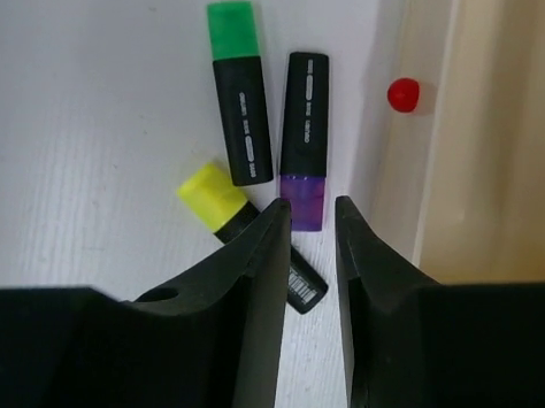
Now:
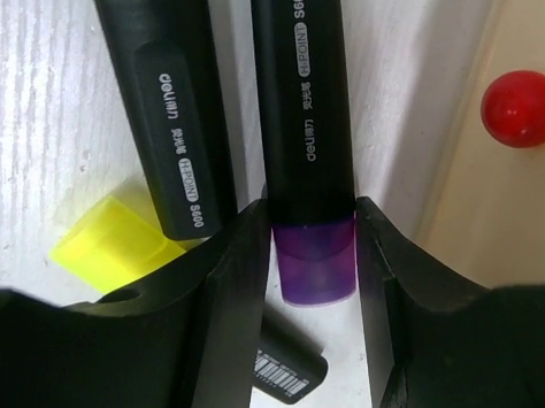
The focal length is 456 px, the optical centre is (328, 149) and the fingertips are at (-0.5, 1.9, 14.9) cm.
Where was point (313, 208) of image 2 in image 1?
[306, 168]
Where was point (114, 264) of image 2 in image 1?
[206, 197]
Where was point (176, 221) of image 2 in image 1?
[241, 173]
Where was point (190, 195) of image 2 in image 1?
[249, 157]
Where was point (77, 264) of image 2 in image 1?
[187, 197]
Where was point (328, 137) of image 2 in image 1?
[316, 130]
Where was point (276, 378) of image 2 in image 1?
[296, 287]
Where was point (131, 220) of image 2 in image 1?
[217, 174]
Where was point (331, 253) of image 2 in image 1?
[316, 196]
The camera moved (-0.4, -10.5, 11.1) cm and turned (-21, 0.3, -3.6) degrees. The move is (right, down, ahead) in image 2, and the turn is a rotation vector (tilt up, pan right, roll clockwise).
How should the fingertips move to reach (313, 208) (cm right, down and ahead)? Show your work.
Match in image 1: (306, 168)
Lens distortion: small
Corrected for the turn = (306, 168) rotated by (21, -0.3, 3.6) degrees = (307, -6)
Shift in y = -6 - 208 = -214 px
Pixels from centre = -6 - 149 = -155 px
Depth = (focal length * move down - pixels from centre * move ahead) / shift = (456 * (-10.5) - (-155) * 11.1) / (-214) = (-4788 - (-1720.5)) / (-214) = -3067.5 / (-214) = 14.3 cm
Right of the camera = (x - centre x) * depth / focal length = (313 - 328) * 14.3 / 456 = -0.5 cm
Down from the camera = (y - centre y) * depth / focal length = (208 - 149) * 14.3 / 456 = 1.9 cm
Offset = (right, down, depth) - fingertips = (-0.5, 1.9, 14.3) - (-0.5, 1.9, 14.9) = (0.0, 0.0, -0.6) cm
Is that point where the fingertips would close? yes
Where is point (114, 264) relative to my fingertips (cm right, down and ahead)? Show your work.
Match in image 1: (206, 197)
Lens distortion: small
Corrected for the turn = (206, 197) rotated by (21, -0.3, 3.6) degrees = (202, 19)
Shift in y = 19 - 264 = -245 px
Pixels from centre = 19 - 149 = -130 px
Depth = (focal length * move down - pixels from centre * move ahead) / shift = (456 * (-10.5) - (-130) * 11.1) / (-245) = (-4788 - (-1443)) / (-245) = -3345 / (-245) = 13.7 cm
Right of the camera = (x - centre x) * depth / focal length = (114 - 328) * 13.7 / 456 = -6.4 cm
Down from the camera = (y - centre y) * depth / focal length = (264 - 149) * 13.7 / 456 = 3.5 cm
Offset = (right, down, depth) - fingertips = (-6.4, 3.5, 13.7) - (-0.5, 1.9, 14.9) = (-5.9, 1.6, -1.2) cm
Is that point where the fingertips would close? no
